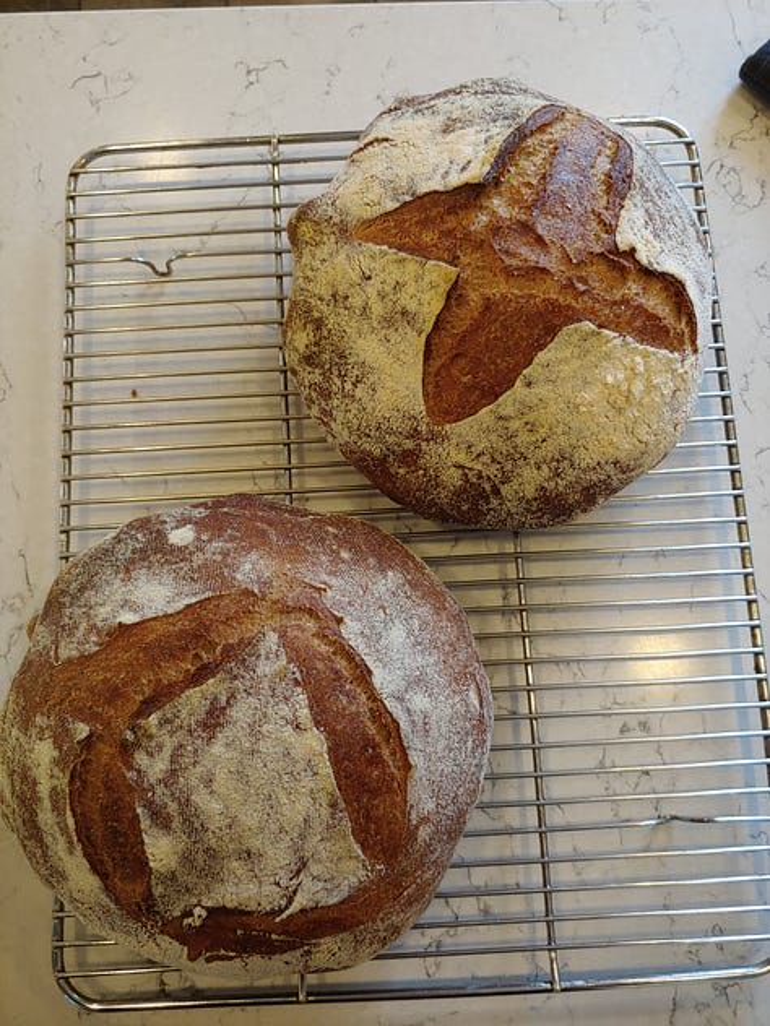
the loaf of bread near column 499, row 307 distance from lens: 63.7 centimetres.
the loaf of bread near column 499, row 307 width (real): 20.7 centimetres.
